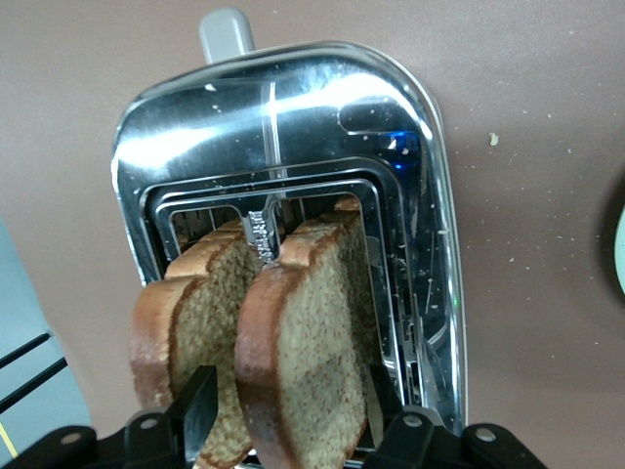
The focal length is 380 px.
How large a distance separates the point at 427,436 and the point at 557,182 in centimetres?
25.3

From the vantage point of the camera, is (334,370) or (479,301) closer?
(334,370)

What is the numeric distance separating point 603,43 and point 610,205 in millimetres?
112

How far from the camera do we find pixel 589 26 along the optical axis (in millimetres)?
248

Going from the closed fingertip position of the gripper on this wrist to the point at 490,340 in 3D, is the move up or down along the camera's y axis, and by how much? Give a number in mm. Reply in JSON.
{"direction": "down", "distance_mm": 31}

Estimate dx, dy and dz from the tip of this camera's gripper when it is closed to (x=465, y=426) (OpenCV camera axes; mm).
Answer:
(80, 25, 11)

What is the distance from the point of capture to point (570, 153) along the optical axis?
0.275 metres

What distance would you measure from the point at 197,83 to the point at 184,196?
0.156ft

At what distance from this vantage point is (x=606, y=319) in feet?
1.009

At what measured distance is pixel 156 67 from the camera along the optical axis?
1.125ft

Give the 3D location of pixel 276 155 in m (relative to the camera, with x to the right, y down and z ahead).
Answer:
(-0.015, -0.031, 0.143)

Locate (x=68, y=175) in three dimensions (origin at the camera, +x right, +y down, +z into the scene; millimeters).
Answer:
(-274, -70, 416)

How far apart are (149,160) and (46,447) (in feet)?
0.357

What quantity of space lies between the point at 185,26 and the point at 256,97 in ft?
0.794

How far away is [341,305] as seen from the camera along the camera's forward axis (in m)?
0.165

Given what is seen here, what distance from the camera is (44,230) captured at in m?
0.457

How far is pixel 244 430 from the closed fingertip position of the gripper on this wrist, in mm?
43

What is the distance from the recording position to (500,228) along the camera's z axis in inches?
12.06

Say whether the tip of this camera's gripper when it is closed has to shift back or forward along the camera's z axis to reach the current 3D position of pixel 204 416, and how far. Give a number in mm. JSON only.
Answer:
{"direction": "back", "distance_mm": 23}

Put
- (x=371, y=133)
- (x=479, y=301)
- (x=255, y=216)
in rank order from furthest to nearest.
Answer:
(x=479, y=301)
(x=255, y=216)
(x=371, y=133)

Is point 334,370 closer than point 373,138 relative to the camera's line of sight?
No

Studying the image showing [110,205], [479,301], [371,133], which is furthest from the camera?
[110,205]

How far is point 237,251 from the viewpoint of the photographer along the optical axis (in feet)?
0.575

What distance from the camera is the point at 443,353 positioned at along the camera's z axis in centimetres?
15.9

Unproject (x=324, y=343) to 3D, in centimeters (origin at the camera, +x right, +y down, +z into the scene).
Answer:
(0.4, 4.2, 15.3)

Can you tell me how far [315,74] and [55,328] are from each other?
55.9 centimetres

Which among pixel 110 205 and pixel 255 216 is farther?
pixel 110 205
